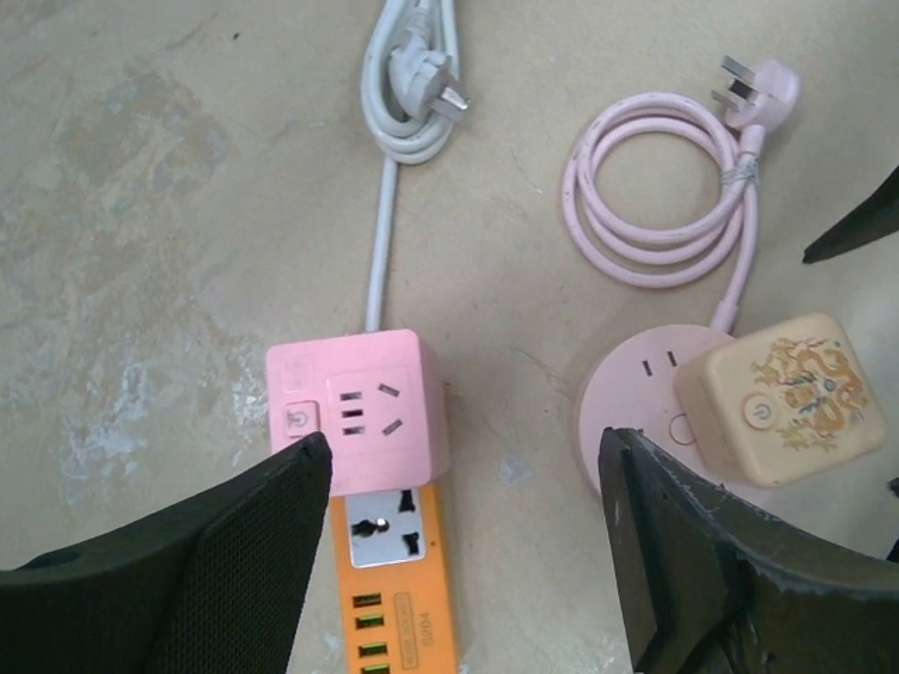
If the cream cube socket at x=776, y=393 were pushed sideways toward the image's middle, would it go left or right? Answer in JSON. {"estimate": "left"}
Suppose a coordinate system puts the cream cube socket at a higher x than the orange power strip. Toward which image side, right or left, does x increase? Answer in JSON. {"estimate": "right"}
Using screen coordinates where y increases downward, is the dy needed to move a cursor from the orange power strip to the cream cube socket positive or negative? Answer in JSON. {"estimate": "negative"}
